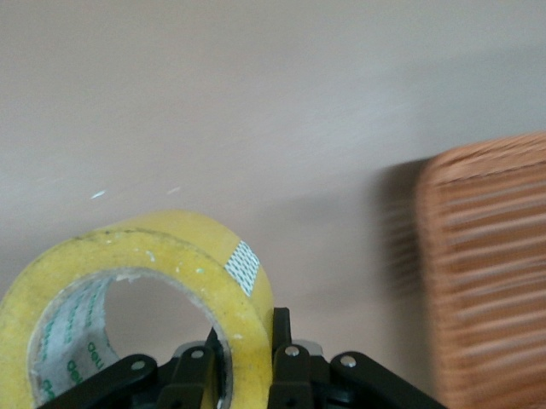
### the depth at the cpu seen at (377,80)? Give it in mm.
No cpu in view, so I can't say.

